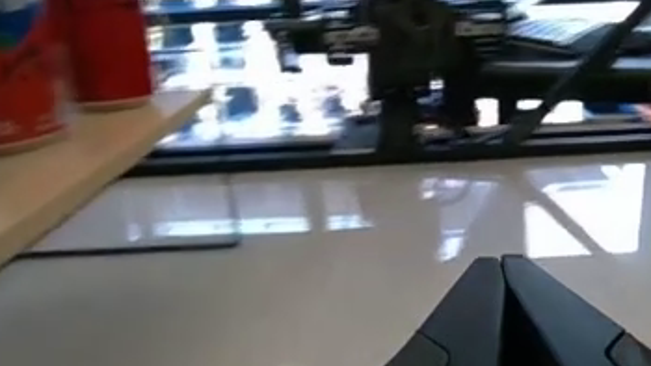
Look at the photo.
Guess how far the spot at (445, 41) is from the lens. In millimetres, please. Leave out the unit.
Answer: 567
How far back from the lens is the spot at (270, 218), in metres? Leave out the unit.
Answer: 0.616
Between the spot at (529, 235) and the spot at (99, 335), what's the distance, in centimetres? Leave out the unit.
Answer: 34.9
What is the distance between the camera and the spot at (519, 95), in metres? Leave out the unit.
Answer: 0.972
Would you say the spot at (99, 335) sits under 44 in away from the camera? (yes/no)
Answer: yes
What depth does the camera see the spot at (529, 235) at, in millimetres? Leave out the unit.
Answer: 519
